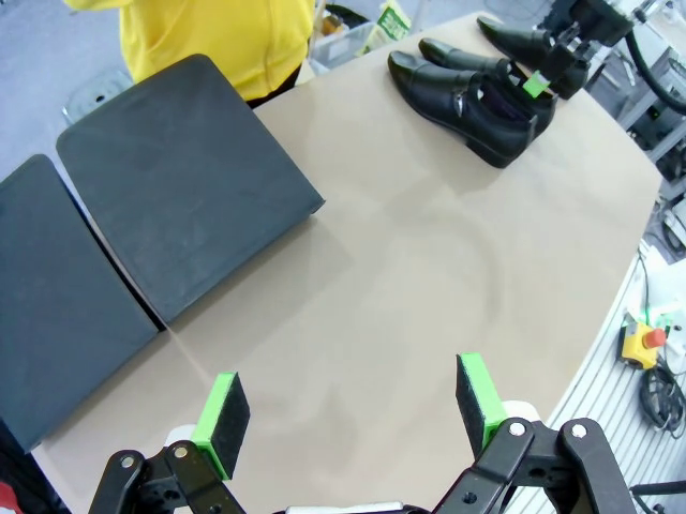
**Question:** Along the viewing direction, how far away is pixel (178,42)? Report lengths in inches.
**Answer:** The camera is 19.7 in from pixel (178,42).

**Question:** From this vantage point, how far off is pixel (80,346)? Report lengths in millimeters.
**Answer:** It's 313 mm away.

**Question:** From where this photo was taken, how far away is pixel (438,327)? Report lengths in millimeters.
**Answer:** Depth: 461 mm.

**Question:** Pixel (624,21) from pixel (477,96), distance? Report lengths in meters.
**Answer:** ~0.252 m

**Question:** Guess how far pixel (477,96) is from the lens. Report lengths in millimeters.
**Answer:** Approximately 512 mm.

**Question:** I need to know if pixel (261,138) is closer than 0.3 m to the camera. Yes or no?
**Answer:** No

